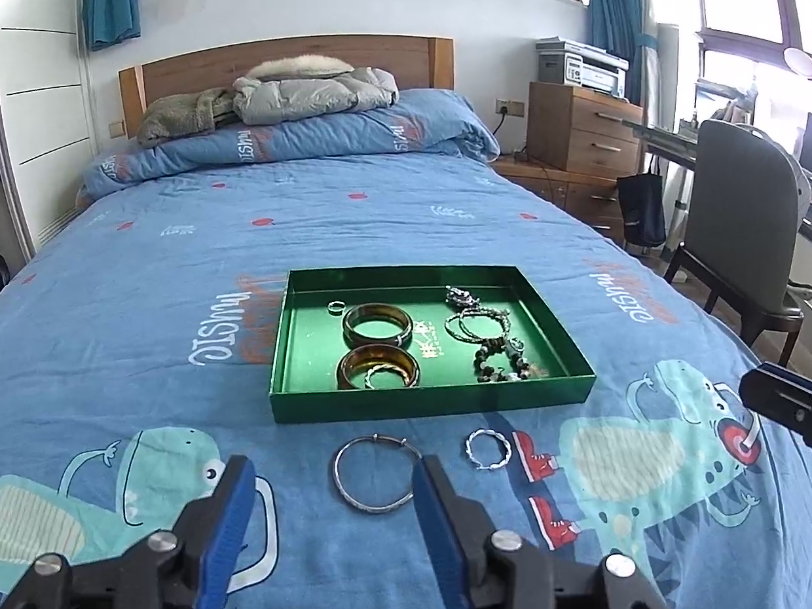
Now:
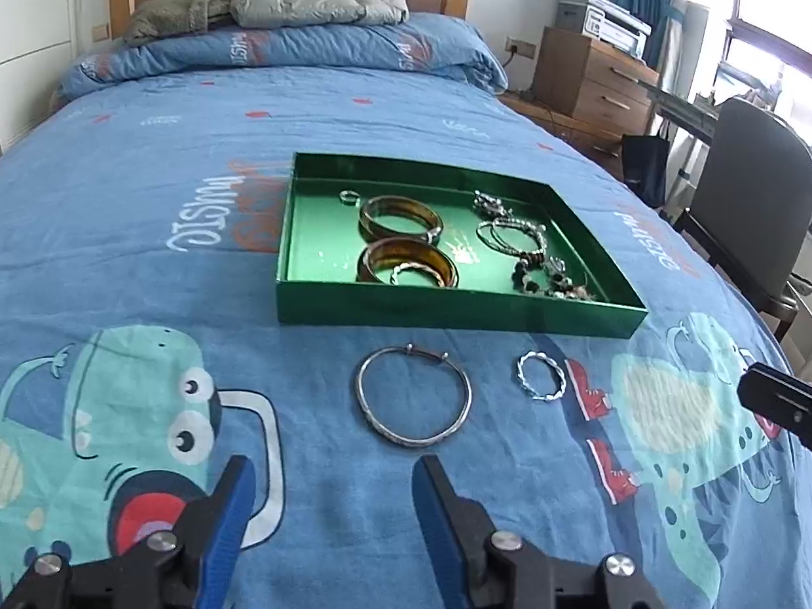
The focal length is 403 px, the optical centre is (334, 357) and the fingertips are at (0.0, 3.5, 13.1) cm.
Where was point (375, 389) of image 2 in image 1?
[347, 471]
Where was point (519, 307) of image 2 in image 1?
[473, 393]
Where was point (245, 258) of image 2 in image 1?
[250, 370]
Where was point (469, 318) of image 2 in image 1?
[427, 408]
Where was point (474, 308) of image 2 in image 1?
[431, 400]
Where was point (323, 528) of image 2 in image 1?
[305, 573]
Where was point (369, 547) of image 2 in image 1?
[337, 585]
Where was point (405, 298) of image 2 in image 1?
[372, 398]
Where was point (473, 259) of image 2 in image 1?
[438, 353]
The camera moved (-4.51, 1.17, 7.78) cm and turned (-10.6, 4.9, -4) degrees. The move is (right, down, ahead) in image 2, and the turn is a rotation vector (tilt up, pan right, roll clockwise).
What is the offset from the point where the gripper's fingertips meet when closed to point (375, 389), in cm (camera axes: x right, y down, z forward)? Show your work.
Same point in image 1: (347, 471)
Lens distortion: small
Without the rotation = (347, 471) rotated by (10.6, -4.9, 4) degrees = (307, 393)
Shift in x = 307 - 375 = -68 px
Pixels from centre = 307 - 334 = -27 px
Depth = (focal length * move right - pixels from centre * move ahead) / shift = (403 * (-4.51) - (-27) * 7.78) / (-68) = (-1817.53 - (-210.06)) / (-68) = -1607.47 / (-68) = 23.6 cm
Right of the camera = (x - centre x) * depth / focal length = (375 - 334) * 23.6 / 403 = 2.4 cm
Down from the camera = (y - centre y) * depth / focal length = (389 - 357) * 23.6 / 403 = 1.9 cm
From the fingertips = (right, down, depth) - fingertips = (2.4, 1.9, 23.6) - (0.0, 3.5, 13.1) = (2.4, -1.6, 10.5) cm
If I closed now, would that point be between the fingertips? no
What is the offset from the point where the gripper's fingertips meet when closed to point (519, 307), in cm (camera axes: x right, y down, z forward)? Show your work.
Same point in image 1: (473, 393)
Lens distortion: too large to triangulate
Depth: about 25.6 cm
Right of the camera: about 12.8 cm
Down from the camera: about -3.5 cm
From the fingertips = (right, down, depth) - fingertips = (12.8, -3.5, 25.6) - (0.0, 3.5, 13.1) = (12.8, -7.0, 12.5) cm
If I closed now, would that point be between the fingertips? no
